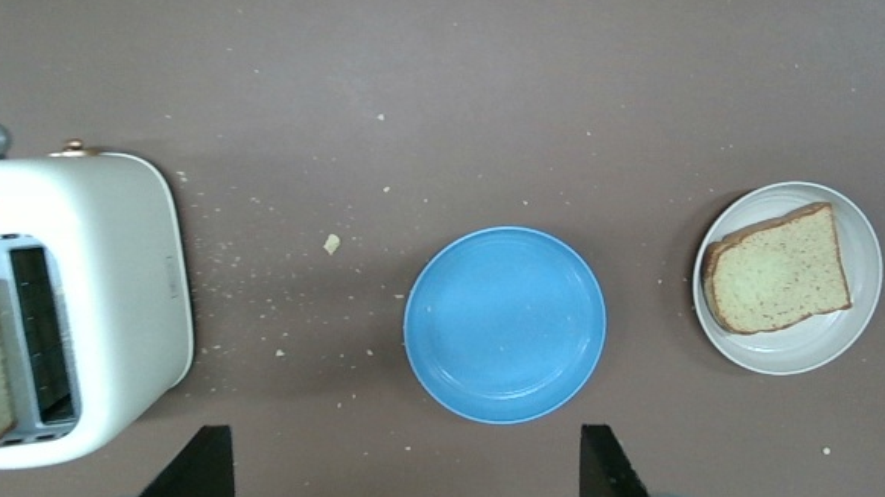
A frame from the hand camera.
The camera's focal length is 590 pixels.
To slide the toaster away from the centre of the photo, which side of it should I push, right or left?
right

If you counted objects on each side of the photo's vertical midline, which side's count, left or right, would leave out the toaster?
right

